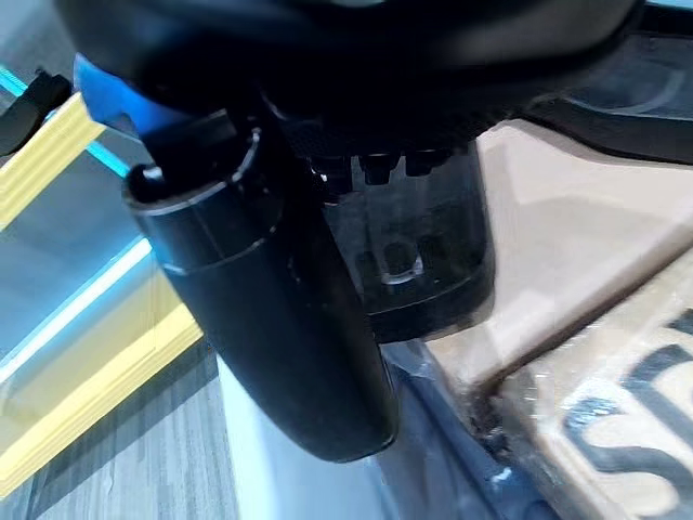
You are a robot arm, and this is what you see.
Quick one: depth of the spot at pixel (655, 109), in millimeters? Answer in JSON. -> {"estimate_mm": 188}
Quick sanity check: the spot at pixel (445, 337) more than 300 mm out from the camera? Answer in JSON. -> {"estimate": false}
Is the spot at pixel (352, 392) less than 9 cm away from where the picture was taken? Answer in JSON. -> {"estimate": true}
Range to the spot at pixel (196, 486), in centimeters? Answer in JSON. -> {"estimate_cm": 73.4}
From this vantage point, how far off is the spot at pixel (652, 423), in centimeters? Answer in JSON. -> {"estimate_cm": 11.1}
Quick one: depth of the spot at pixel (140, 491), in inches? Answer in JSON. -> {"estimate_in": 32.1}
